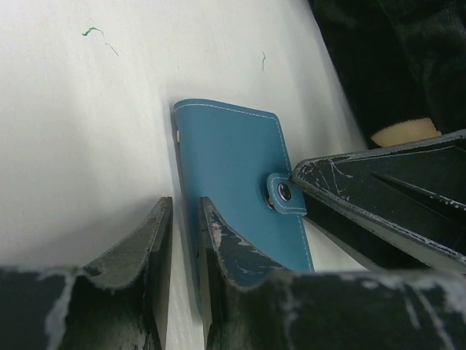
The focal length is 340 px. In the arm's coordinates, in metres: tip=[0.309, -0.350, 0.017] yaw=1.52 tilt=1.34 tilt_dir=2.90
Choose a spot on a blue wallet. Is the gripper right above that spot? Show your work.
Blue wallet: at (234, 156)
Where the gripper would land: (170, 208)
Gap right in the image ~ 0.027 m
Gap up in the image ~ 0.028 m
Image right, in the arm's axes = (cos(yaw), sin(yaw)) = (cos(1.52), sin(1.52)) = (0.051, 0.999)
Image up, in the arm's axes = (-sin(yaw), cos(yaw)) = (-0.999, 0.051)
Move = gap right * image right + gap up * image up = 0.027 * (0.051, 0.999) + 0.028 * (-0.999, 0.051) = (-0.027, 0.028) m
New position = tip + move = (0.309, -0.350) + (-0.027, 0.028) = (0.282, -0.322) m
Distance to move = sqrt((-0.027)**2 + 0.028**2) = 0.039 m
Lined up (within 0.02 m)? 0.039 >= 0.02, so no
